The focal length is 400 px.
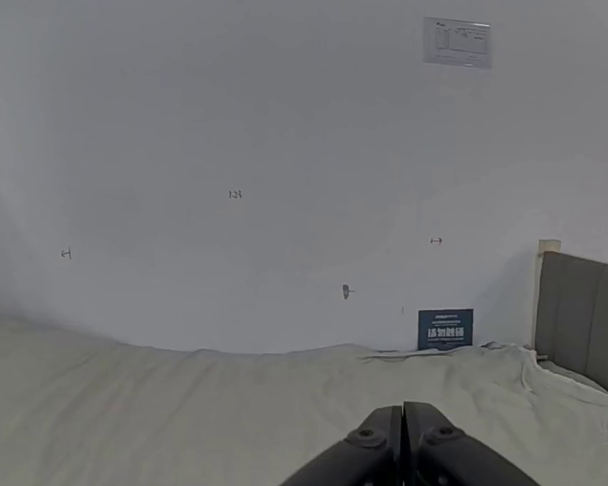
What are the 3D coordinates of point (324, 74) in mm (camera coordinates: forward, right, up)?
(1178, 45, 514)

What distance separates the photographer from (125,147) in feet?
4.155

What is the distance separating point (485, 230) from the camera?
1162 mm

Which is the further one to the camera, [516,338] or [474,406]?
[516,338]

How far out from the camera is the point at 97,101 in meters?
1.268

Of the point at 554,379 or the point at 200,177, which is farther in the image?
the point at 200,177

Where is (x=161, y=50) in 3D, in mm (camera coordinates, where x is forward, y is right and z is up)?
(1228, -508, 626)

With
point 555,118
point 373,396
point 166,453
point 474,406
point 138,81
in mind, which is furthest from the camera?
point 138,81

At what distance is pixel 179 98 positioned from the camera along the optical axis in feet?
4.049

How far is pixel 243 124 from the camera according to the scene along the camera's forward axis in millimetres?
1217

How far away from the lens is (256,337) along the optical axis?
1261 millimetres

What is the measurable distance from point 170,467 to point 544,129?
53.23 inches

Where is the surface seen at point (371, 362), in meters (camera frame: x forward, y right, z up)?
(1.080, 0.176, -0.332)

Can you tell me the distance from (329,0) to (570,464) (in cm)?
137.6

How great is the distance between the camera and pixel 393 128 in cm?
116.9

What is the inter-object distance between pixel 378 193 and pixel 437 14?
625 mm

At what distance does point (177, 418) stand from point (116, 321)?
0.668 meters

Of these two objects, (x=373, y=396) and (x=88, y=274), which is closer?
(x=373, y=396)

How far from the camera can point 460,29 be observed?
1.116 meters

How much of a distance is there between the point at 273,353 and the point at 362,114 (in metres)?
0.788

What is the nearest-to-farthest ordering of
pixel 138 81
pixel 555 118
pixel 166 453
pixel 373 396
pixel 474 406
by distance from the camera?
pixel 166 453
pixel 474 406
pixel 373 396
pixel 555 118
pixel 138 81

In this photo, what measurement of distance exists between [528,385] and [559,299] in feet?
0.913

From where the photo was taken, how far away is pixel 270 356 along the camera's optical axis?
117.6cm
